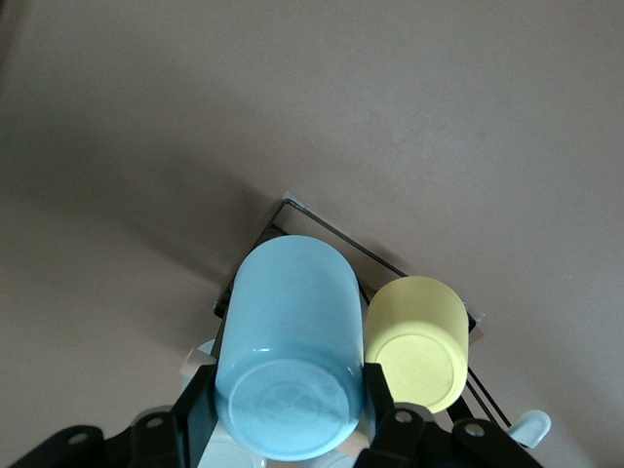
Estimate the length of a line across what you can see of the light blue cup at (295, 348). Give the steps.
Real size ≈ 5.4 cm
Endpoints: (221, 348), (362, 348)
Size in the image = 362 − 221 = 141 px
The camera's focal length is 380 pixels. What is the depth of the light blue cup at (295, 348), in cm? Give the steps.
Depth = focal length × real size ÷ size in the image = 380 × 5.4 ÷ 141 = 14.6 cm
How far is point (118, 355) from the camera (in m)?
0.379
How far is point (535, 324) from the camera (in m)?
0.397
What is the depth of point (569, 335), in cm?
40.4
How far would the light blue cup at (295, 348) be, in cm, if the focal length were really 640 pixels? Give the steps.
Depth = focal length × real size ÷ size in the image = 640 × 5.4 ÷ 141 = 24.5 cm
